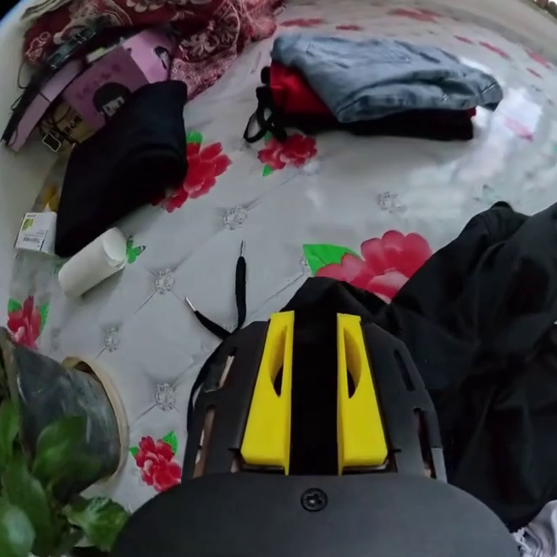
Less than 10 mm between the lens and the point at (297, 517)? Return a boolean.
False
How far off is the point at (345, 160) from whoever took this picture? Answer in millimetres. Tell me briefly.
Estimated at 298 mm.
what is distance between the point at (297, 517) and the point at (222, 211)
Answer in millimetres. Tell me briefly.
~317 mm
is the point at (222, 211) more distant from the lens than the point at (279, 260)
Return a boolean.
True
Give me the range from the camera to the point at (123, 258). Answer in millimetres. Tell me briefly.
Approximately 322 mm.
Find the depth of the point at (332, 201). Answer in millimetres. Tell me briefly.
279 mm from the camera.
